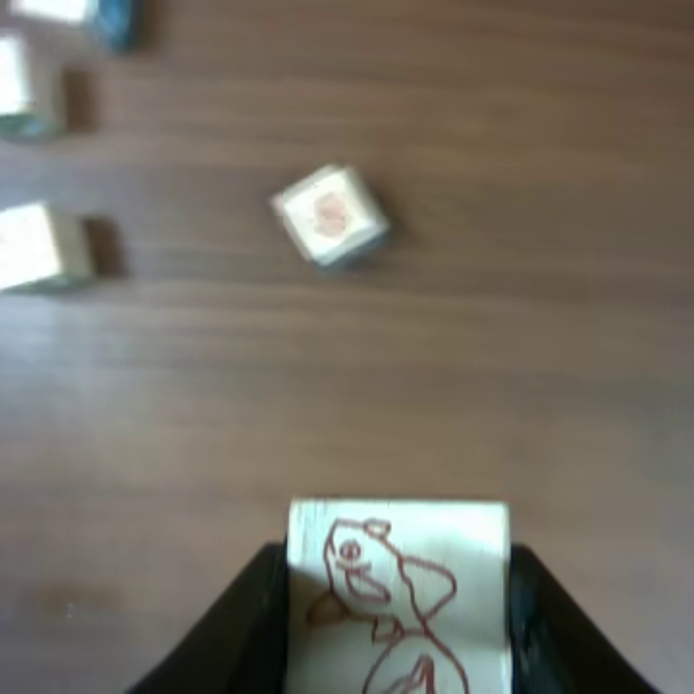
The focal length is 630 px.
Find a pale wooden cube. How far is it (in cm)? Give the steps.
Pixel: (31, 238)
Endpoints: (23, 207), (43, 288)
Size in pixels = sqrt((43 - 23)^2 + (288 - 207)^2) = 83 px
Real size: about 3.2 cm
Depth = focal length * real size / size in pixels = 630 * 3.2 / 83 = 24.3 cm
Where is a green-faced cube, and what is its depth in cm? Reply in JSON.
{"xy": [2, 83], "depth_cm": 24.4}
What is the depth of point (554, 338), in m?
0.28
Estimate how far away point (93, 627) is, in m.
0.28
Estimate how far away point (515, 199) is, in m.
0.28
